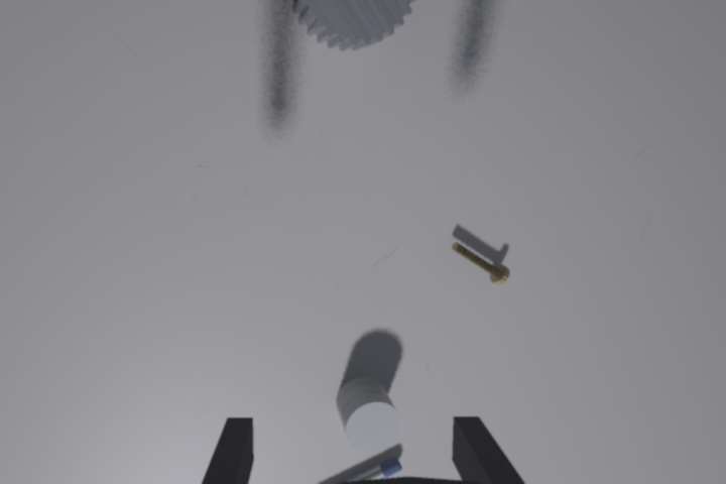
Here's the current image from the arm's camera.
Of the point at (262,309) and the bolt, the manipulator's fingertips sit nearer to the point at (262,309).
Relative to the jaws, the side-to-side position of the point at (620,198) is 13.3 cm to the right.
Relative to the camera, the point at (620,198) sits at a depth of 22.7 cm.
